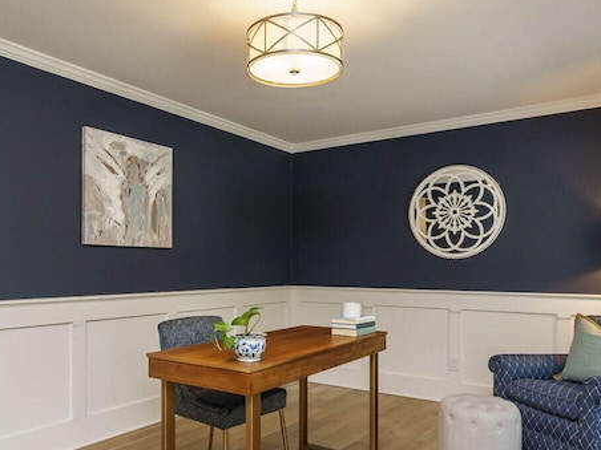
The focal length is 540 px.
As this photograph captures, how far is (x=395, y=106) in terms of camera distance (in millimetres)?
4323

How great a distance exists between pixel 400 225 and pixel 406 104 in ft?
3.85

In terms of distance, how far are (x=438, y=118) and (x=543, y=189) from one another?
1014 millimetres

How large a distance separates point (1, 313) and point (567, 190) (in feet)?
13.2

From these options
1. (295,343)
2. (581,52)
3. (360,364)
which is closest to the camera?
(295,343)

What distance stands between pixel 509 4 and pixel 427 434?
8.86 feet

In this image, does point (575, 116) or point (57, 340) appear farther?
point (575, 116)

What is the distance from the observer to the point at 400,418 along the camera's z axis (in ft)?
13.4

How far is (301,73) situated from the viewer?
244 cm

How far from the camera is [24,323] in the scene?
3025 mm

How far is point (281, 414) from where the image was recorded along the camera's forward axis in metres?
3.15

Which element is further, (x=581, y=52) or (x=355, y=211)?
(x=355, y=211)

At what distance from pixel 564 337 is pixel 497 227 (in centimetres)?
98

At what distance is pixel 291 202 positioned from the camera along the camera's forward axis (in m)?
5.60

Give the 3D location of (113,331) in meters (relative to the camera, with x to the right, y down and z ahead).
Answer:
(-1.28, 0.73, 3.57)

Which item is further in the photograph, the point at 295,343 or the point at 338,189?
the point at 338,189

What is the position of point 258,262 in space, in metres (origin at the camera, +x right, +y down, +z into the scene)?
(-0.40, 0.36, 5.08)

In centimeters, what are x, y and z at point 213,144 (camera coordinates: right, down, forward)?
(-75, -69, 456)

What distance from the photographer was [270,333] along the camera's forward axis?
310cm

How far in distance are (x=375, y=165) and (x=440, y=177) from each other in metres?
0.64

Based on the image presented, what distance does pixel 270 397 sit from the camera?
9.36ft

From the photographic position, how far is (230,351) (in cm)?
242

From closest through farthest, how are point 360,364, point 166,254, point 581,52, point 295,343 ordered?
point 295,343 → point 581,52 → point 166,254 → point 360,364
